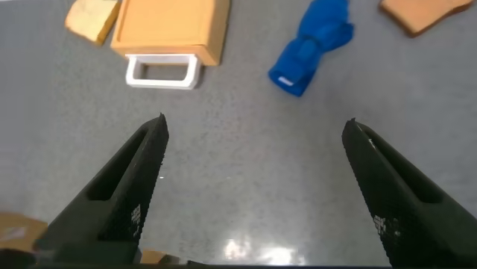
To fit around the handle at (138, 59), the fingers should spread 6.3cm.
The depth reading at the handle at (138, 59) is 46.7cm.
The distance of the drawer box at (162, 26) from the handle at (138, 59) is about 8.4cm.
